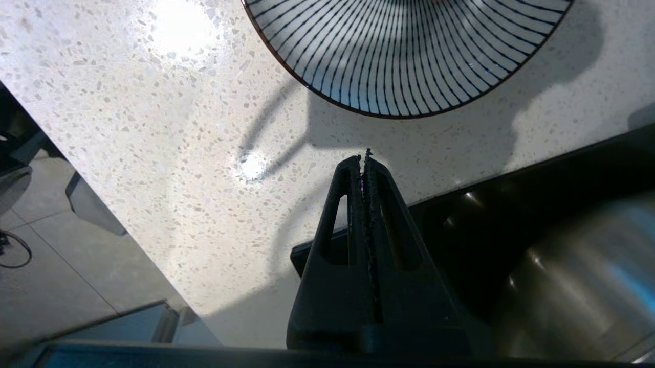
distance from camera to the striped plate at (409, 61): 19.2 cm
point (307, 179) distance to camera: 23.6 cm
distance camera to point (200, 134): 21.2 cm
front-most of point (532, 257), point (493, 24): Point (493, 24)
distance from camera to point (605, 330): 19.5 cm
